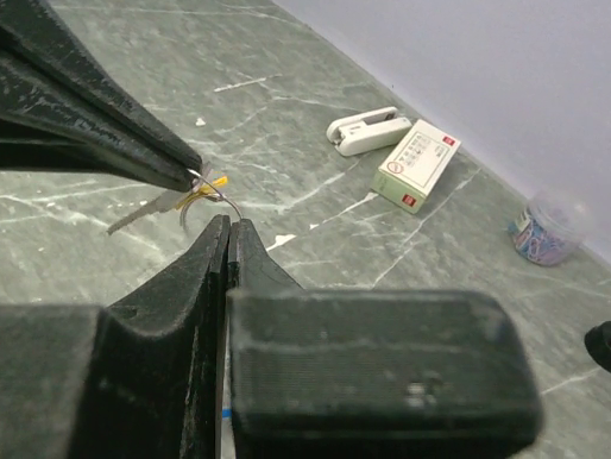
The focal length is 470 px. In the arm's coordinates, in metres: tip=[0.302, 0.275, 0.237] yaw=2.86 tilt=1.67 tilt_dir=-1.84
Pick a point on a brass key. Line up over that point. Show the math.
Brass key: pixel (207, 189)
Where the gripper would land: (189, 439)
Offset right in the image ≈ -0.012 m, after correcting for the viewing angle (in raw pixels, the point is right of the landing spot)
Offset up in the image ≈ 0.019 m
Image right, in the arm's axes = (cos(yaw), sin(yaw)) = (cos(2.86), sin(2.86)) = (-0.961, 0.278)
Image up, in the arm's axes = (-sin(yaw), cos(yaw)) = (-0.278, -0.961)
Move = offset right × image right + offset up × image up = -0.012 × (-0.961, 0.278) + 0.019 × (-0.278, -0.961) = (0.006, -0.022) m
New position = tip + move = (0.302, 0.275) + (0.006, -0.022) = (0.308, 0.253) m
Length of the move = √(0.006² + (-0.022)²) = 0.023 m
Lined up before moving (within 0.02 m)? 0.023 ≥ 0.02, so no
